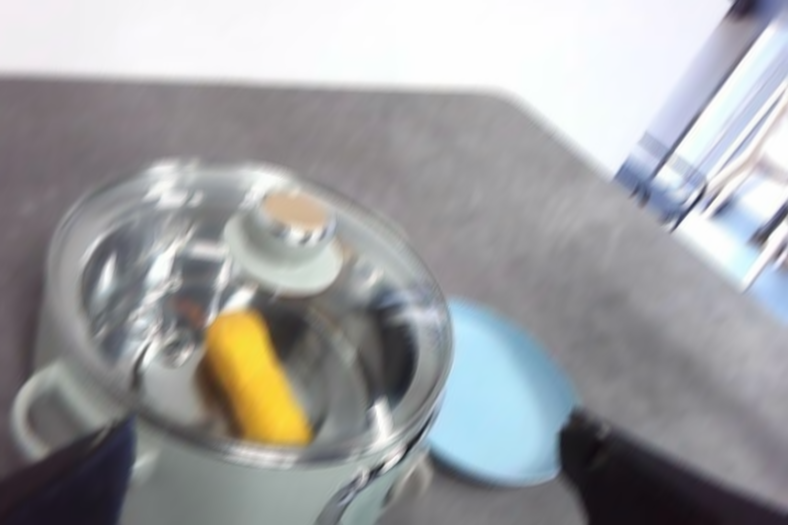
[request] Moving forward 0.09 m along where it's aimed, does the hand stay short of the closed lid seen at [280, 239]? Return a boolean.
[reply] True
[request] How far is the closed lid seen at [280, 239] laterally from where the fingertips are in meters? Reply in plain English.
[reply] About 0.037 m left.
